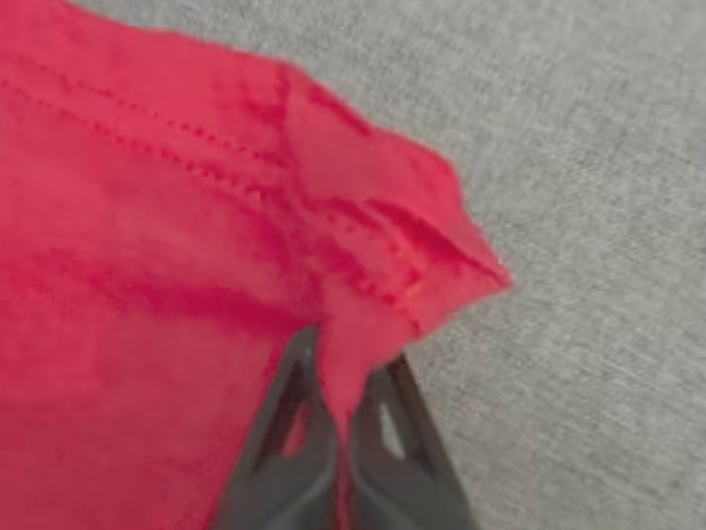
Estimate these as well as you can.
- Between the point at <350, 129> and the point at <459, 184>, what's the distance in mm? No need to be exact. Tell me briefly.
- About 22 mm, straight-line.
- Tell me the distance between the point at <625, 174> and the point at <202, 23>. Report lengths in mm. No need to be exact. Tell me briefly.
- 85 mm
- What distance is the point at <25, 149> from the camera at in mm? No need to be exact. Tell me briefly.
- 139 mm or so.
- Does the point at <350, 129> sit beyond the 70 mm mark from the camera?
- Yes
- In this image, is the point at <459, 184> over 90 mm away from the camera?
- Yes
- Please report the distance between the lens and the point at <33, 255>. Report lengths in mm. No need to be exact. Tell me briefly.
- Maybe 136 mm.
